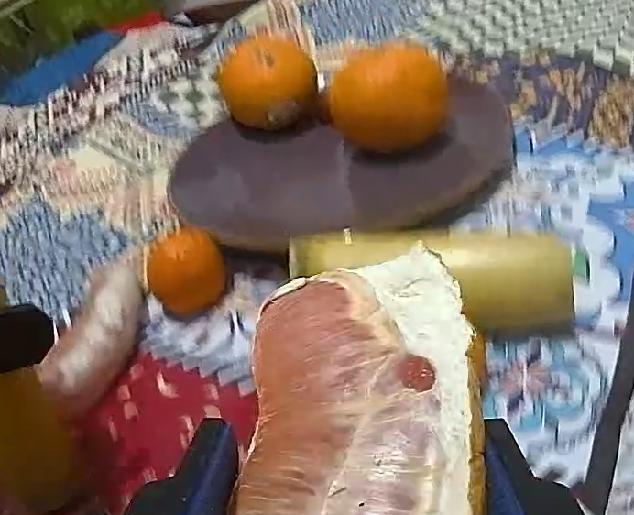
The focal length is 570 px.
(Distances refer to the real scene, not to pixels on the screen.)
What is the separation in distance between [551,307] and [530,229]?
0.185 feet

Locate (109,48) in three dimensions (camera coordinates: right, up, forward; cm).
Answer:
(-43.9, 44.5, 108.5)

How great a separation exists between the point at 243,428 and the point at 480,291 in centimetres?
9.9

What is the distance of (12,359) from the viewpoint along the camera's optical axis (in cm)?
14.3

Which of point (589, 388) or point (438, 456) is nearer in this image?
point (438, 456)

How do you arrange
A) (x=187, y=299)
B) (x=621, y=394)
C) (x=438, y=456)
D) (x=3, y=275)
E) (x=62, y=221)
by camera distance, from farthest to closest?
(x=62, y=221)
(x=3, y=275)
(x=187, y=299)
(x=621, y=394)
(x=438, y=456)

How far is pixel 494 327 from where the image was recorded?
0.201 metres

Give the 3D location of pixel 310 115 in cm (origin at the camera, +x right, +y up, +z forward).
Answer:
(-0.5, 9.2, 36.2)

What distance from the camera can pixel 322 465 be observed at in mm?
101

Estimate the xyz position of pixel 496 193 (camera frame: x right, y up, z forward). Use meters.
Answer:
(0.086, 0.031, 0.262)

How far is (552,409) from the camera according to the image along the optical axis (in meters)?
0.177

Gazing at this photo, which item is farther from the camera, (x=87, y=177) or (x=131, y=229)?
(x=87, y=177)

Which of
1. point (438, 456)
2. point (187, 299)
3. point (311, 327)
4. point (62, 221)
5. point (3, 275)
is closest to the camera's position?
point (438, 456)

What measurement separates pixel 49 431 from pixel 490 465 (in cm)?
14.7

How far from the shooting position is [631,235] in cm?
22.5

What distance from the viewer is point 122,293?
250 millimetres

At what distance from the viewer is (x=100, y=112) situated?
17.64 inches

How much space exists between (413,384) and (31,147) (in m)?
0.480

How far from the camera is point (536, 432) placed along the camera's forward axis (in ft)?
0.565

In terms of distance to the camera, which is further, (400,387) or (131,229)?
(131,229)

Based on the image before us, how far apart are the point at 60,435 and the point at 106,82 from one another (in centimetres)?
39.6

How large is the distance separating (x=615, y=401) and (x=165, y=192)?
0.266 meters

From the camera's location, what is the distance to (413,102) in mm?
287
